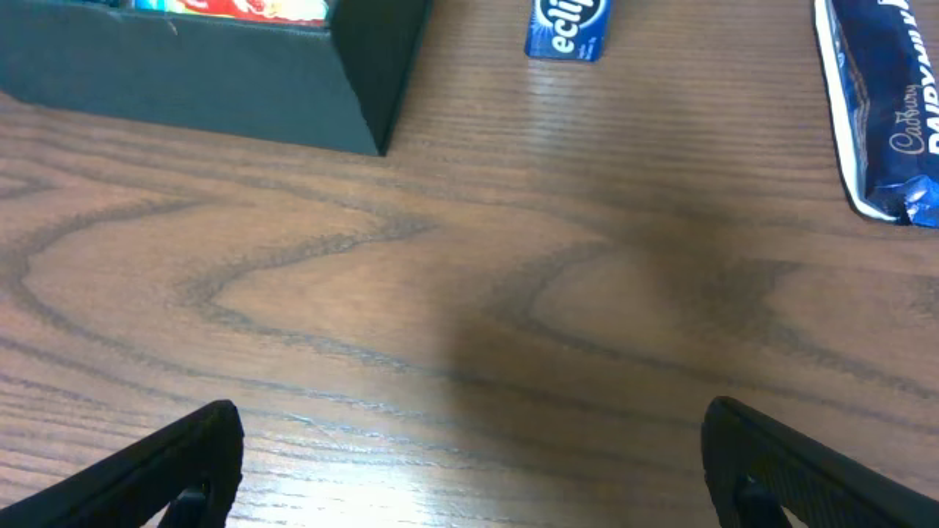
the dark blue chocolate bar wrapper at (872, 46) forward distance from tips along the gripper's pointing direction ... 16 cm
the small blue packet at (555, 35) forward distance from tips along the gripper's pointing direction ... 18 cm
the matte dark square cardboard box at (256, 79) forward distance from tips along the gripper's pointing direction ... 13 cm
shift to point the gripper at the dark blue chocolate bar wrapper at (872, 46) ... Right by 18 cm and up by 7 cm
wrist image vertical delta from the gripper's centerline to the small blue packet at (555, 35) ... Up by 8 cm
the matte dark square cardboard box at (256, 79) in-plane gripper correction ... Left by 9 cm and up by 6 cm
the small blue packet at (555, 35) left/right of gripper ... Right
